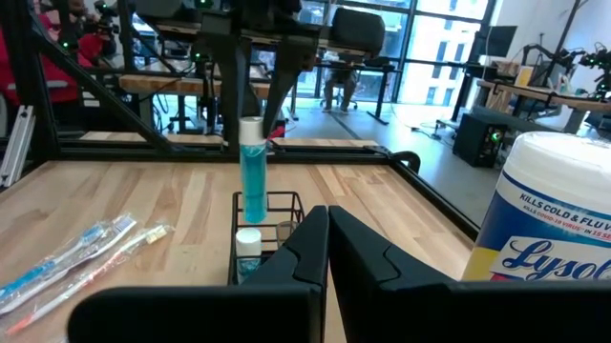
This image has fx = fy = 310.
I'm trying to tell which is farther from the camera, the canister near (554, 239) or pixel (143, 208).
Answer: pixel (143, 208)
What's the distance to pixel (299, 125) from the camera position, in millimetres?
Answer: 3648
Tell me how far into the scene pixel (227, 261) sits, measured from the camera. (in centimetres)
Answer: 39.3
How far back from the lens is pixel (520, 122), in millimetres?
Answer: 2940
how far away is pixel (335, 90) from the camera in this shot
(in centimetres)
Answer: 449.6
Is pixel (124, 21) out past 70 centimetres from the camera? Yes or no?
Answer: Yes
